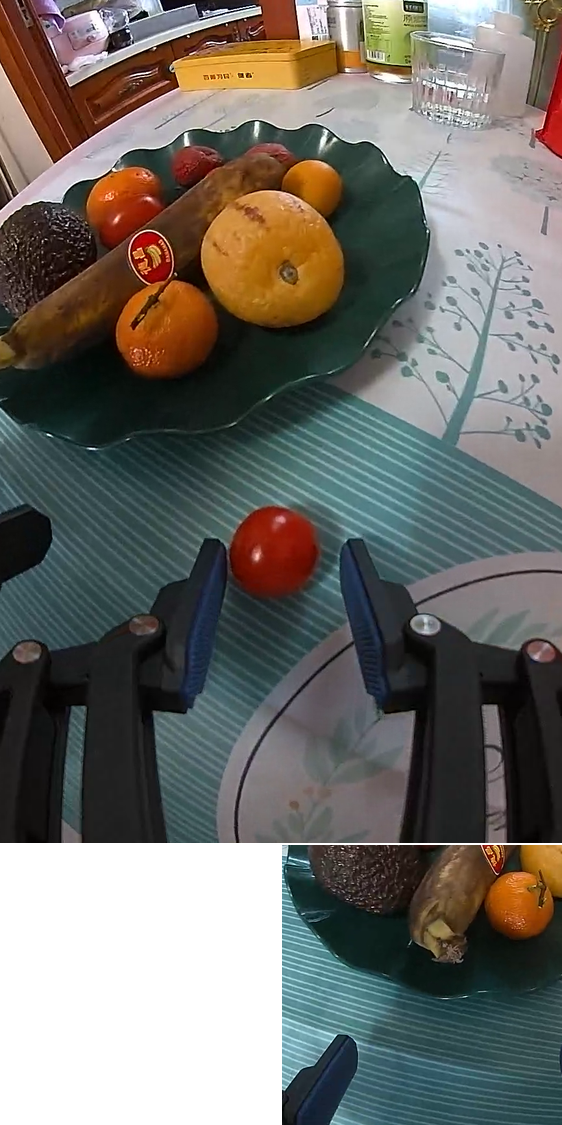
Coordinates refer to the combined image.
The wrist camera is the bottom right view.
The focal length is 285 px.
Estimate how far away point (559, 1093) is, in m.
0.14
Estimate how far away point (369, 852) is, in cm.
12.4
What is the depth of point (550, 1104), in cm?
14.1
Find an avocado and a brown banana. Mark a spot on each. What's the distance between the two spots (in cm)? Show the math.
Avocado: at (363, 854), depth ≈ 12.3 cm
Brown banana: at (470, 866), depth ≈ 14.3 cm
Difference across the image ≈ 5.2 cm
Depth difference = 14.3 - 12.3 = 2.0 cm
Total distance = √(difference across the image² + depth difference²) = √(5.2² + 2.0²) = 5.6 cm
